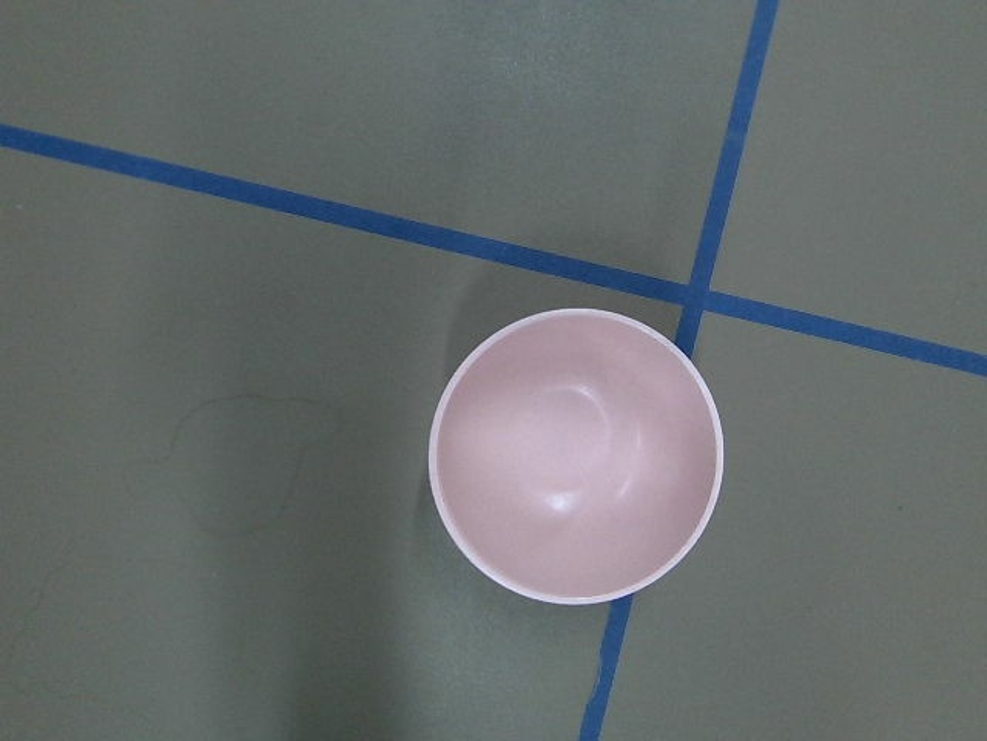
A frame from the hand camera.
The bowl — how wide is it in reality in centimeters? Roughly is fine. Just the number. 12
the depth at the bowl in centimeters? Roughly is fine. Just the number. 35
